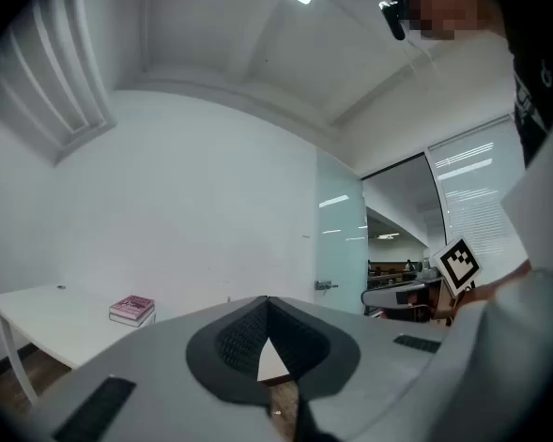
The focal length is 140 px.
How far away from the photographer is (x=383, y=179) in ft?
7.554

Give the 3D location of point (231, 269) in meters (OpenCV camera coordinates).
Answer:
(-0.311, 0.338, 0.918)

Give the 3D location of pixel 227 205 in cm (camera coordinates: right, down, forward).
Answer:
(-35.5, -11.9, 99.7)

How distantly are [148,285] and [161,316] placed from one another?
218mm

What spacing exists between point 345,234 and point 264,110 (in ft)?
6.095

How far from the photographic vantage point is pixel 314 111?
6.810 feet

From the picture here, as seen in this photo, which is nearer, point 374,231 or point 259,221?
point 259,221

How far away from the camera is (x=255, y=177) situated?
1.153m

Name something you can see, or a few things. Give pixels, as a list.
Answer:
- pink book (133, 309)

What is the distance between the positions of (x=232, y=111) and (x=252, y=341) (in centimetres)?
166.9

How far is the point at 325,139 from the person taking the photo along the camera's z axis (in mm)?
2026

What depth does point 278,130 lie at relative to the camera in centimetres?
140.0

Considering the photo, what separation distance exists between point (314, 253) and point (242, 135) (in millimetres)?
1286

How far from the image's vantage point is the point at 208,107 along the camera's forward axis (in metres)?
1.073

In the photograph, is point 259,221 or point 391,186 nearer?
point 259,221

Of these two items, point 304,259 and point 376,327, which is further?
point 304,259

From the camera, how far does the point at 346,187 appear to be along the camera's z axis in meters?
1.769

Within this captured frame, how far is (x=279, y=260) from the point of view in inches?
43.49
